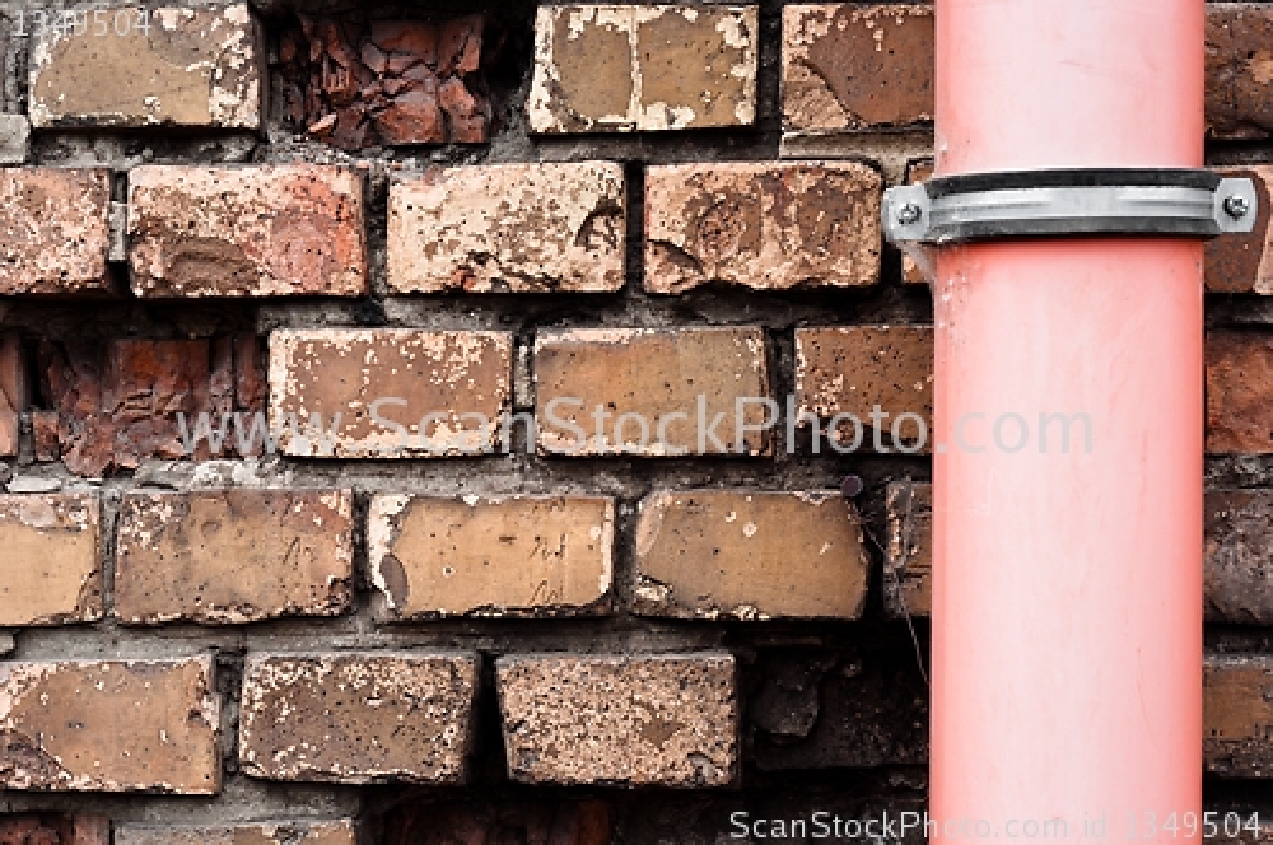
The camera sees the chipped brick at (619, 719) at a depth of 41.8 inches.
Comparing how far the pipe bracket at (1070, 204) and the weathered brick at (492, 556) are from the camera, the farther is the weathered brick.
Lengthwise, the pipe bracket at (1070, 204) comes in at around 6.3 inches.
